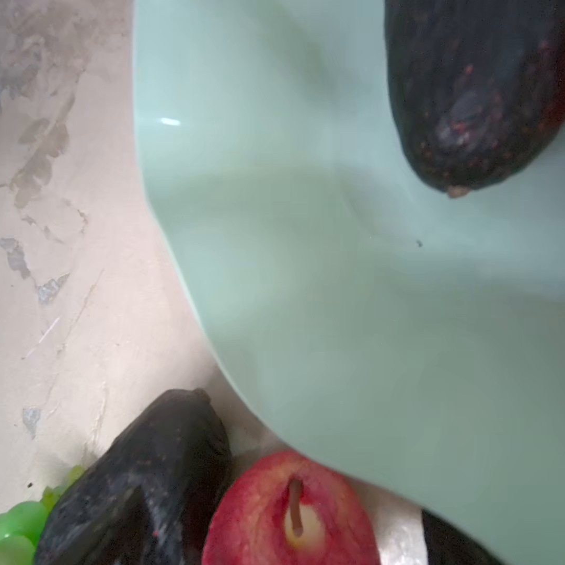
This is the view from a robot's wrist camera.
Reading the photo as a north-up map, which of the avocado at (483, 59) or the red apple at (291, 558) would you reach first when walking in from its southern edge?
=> the red apple
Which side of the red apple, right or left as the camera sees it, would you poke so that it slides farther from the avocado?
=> right
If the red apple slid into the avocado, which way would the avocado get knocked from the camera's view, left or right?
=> right
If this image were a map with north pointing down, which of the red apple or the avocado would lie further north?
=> the red apple
